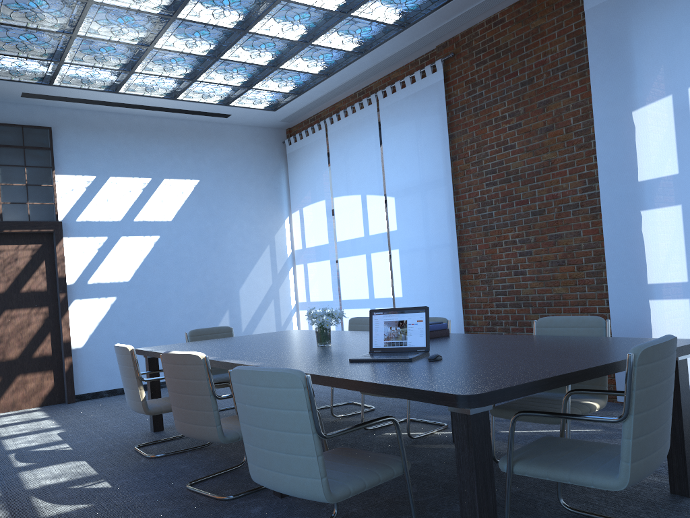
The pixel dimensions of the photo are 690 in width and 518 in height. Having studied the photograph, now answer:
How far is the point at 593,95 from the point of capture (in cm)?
536

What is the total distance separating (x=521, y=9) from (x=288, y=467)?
537 centimetres

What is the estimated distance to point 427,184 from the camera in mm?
7210

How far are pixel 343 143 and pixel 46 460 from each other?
5603 millimetres

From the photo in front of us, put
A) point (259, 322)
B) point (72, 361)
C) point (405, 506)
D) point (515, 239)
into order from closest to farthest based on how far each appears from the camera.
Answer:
point (405, 506)
point (515, 239)
point (72, 361)
point (259, 322)

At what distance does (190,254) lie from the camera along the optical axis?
9.06 metres

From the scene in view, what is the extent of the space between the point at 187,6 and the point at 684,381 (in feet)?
17.0

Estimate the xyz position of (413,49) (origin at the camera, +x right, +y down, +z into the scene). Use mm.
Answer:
(811, -2764, 7081)

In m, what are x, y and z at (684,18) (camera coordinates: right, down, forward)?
(2.66, -2.07, 4.68)

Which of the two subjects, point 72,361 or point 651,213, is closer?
point 651,213

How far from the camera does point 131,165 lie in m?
8.64

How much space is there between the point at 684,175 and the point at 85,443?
223 inches

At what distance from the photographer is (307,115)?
30.9ft

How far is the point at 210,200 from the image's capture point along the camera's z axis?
30.5ft

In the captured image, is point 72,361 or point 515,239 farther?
point 72,361

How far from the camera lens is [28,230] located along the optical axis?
7763 mm

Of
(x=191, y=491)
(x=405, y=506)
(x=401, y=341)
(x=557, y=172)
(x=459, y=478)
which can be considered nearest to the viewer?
(x=459, y=478)

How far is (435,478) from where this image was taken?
3.75m

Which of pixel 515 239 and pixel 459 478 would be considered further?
pixel 515 239

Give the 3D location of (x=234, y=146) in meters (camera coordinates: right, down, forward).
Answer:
(-1.77, -2.18, 9.57)

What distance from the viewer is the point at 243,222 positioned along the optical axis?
377 inches

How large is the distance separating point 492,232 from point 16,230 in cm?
596

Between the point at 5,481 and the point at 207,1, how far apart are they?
4449 mm
